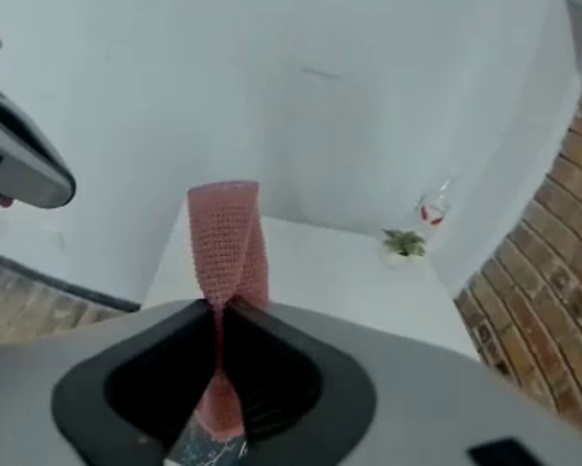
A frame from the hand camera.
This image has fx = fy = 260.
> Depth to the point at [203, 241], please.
0.112 m.
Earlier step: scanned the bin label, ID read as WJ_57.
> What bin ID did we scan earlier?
The scanned bin ID was WJ_57.
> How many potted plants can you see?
There is one small potted plant.
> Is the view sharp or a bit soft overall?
It's a bit soft and blurry overall.
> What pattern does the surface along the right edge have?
It has a brick pattern in brown tones.
